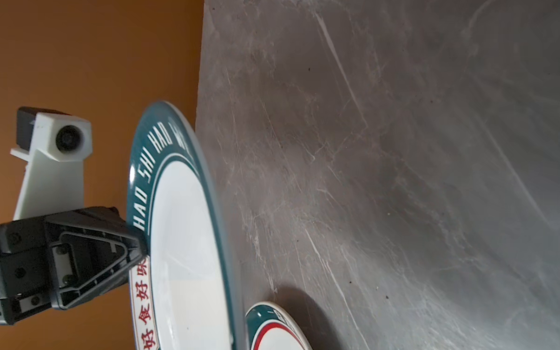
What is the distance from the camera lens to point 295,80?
33.6 cm

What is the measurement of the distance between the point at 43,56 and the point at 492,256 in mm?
708

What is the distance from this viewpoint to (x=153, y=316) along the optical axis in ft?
0.697

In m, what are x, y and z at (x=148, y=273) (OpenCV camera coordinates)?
(-0.092, 0.065, 0.217)

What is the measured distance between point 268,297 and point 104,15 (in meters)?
0.565

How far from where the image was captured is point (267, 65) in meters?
0.392

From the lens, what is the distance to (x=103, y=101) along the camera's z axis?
0.617 meters

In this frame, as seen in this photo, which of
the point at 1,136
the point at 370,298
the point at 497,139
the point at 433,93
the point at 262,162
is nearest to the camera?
the point at 497,139

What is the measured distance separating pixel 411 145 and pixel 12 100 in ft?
2.180

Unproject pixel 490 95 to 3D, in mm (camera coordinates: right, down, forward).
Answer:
(112, -39, 169)

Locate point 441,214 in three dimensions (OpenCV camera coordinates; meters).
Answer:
(0.098, 0.023, 0.188)

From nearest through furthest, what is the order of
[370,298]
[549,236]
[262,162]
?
1. [549,236]
2. [370,298]
3. [262,162]

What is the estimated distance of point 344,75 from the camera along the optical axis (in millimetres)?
270

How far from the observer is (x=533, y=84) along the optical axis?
5.98 inches

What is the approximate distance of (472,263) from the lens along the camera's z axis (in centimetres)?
17.0

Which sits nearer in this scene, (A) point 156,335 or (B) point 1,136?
(A) point 156,335

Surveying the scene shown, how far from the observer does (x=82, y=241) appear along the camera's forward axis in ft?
0.763

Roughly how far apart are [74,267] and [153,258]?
0.220 feet

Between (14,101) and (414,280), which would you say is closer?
(414,280)

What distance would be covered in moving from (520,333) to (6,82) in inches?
29.42

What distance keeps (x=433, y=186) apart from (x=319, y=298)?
148 millimetres

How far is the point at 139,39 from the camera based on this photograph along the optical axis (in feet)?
2.058

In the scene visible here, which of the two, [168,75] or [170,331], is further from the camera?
[168,75]
